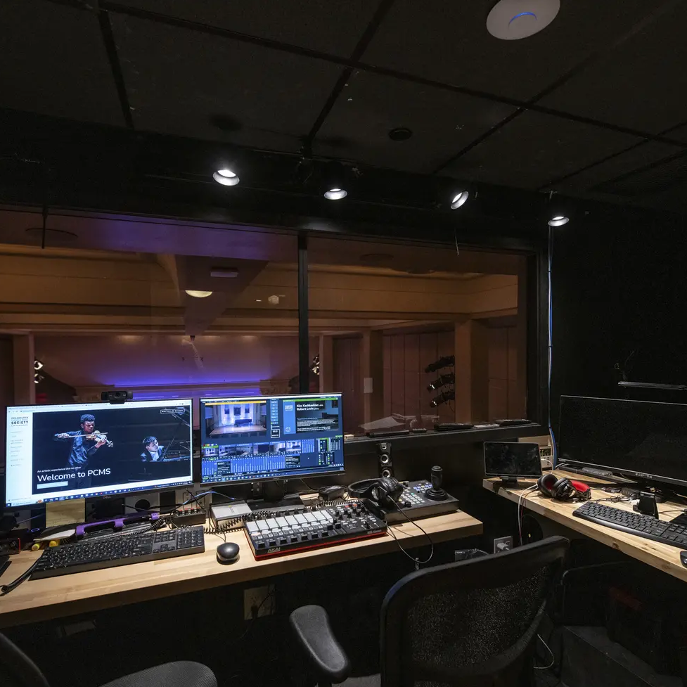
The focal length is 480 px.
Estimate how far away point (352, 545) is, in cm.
138.9
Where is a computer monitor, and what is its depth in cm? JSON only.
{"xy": [659, 441], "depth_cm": 171.2}
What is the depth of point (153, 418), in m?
1.500
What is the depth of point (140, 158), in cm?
157.0
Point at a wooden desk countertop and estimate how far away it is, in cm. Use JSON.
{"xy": [188, 572], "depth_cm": 124.4}
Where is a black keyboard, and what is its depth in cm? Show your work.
Position in the image: (119, 550)
Edge pixels: (34, 565), (202, 538)
Apparent size = sqrt((202 - 34)^2 + (565 - 538)^2) = 170 px
Actual size ≈ 46.5 cm
Depth = focal length * actual size / apparent size = 480 * 46.5 / 170 = 131.3 cm
